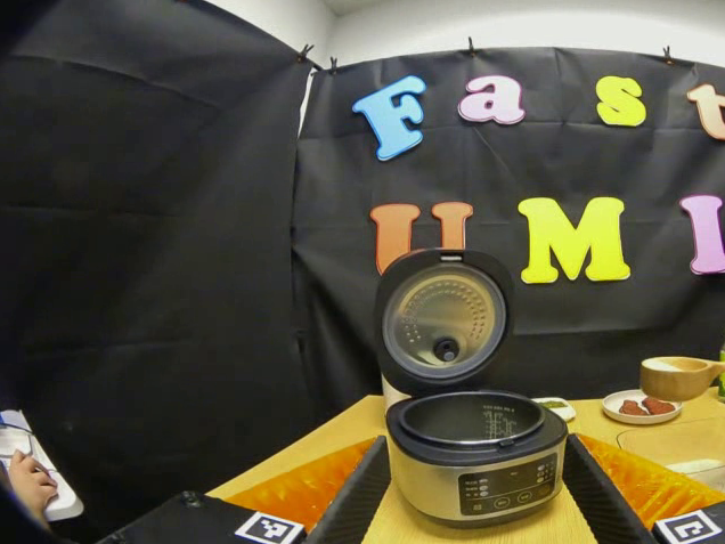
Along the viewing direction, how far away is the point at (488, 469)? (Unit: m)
0.317 meters

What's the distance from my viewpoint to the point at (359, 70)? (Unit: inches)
48.5 inches

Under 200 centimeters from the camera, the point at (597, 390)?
yes

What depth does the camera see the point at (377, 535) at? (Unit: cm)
35.4 centimeters

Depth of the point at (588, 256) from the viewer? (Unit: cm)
93.5 centimeters

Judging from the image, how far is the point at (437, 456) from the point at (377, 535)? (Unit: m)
0.170 meters

